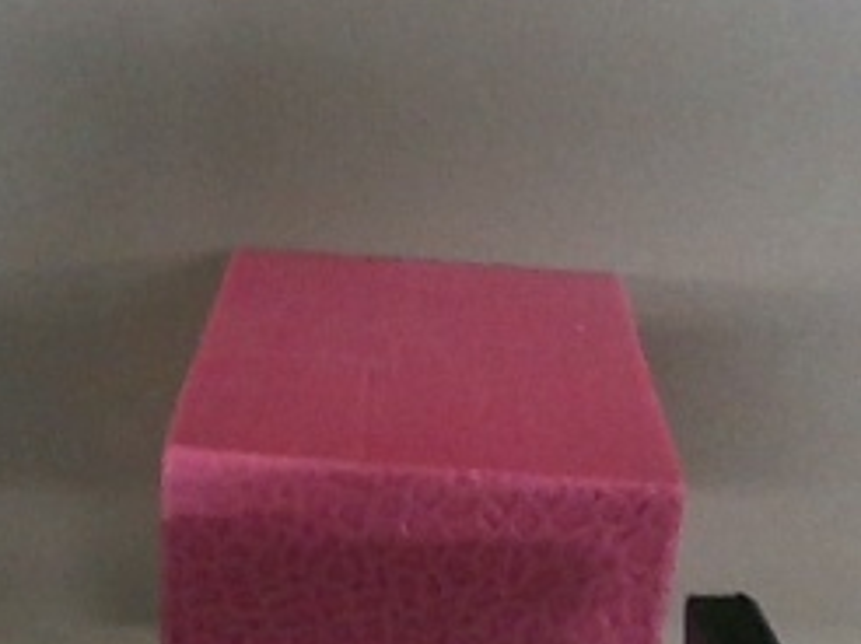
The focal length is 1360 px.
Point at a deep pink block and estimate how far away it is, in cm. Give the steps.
Position in the image: (421, 481)
Endpoints: (167, 553), (666, 589)
Size in the image = sqrt((666 - 167)^2 + (589 - 553)^2) = 500 px
True size: about 5.8 cm
Depth = focal length * true size / size in the image = 1360 * 5.8 / 500 = 15.8 cm
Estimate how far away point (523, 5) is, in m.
0.20
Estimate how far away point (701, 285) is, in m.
0.21
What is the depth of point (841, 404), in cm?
21.1
